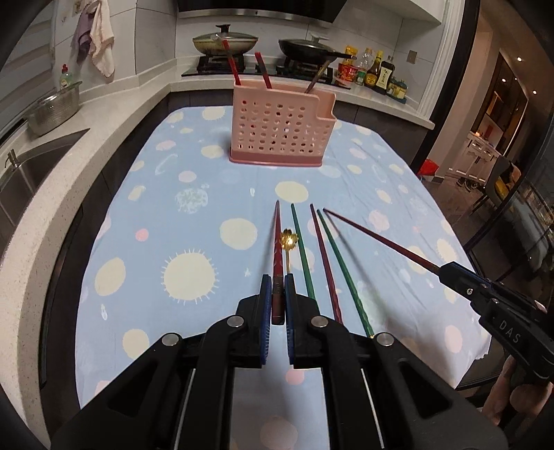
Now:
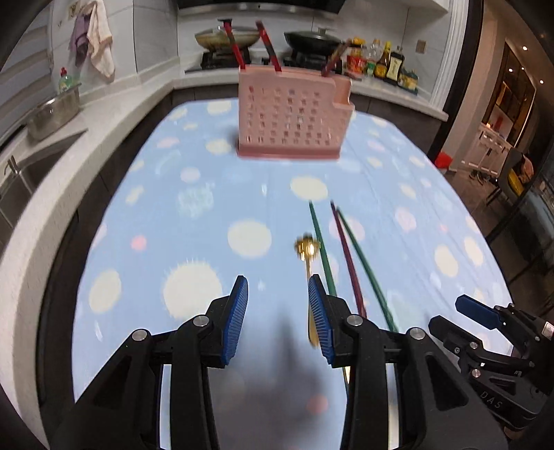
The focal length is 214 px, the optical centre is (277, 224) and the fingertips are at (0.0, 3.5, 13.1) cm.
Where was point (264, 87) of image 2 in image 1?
[255, 100]
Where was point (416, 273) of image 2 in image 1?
[386, 268]
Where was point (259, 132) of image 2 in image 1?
[250, 140]
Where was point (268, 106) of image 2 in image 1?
[258, 117]
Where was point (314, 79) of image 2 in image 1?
[301, 94]
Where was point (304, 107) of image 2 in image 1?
[290, 119]
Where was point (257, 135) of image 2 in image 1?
[247, 143]
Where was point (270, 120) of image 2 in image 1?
[260, 130]
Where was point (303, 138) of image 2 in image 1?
[289, 147]
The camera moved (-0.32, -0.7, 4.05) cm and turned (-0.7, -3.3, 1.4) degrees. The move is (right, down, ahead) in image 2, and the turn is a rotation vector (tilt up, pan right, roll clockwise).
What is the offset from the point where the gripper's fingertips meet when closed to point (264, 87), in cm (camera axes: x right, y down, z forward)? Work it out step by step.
In image 1: (255, 100)
Lens distortion: too large to triangulate
Estimated depth ≈ 24.9 cm
Right of the camera ≈ -1.8 cm
Down from the camera ≈ -18.9 cm
From the fingertips = (right, down, depth) − fingertips = (-1.8, -18.9, 24.9) − (0.0, 3.5, 13.1) = (-1.8, -22.4, 11.8) cm
Between the fingers? no
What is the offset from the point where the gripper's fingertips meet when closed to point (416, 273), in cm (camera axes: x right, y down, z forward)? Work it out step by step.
In image 1: (386, 268)
Lens distortion: too large to triangulate
Estimated depth ≈ 22.4 cm
Right of the camera ≈ 17.7 cm
Down from the camera ≈ 6.2 cm
From the fingertips = (right, down, depth) − fingertips = (17.7, 6.2, 22.4) − (0.0, 3.5, 13.1) = (17.7, 2.7, 9.3) cm
Between the fingers? no
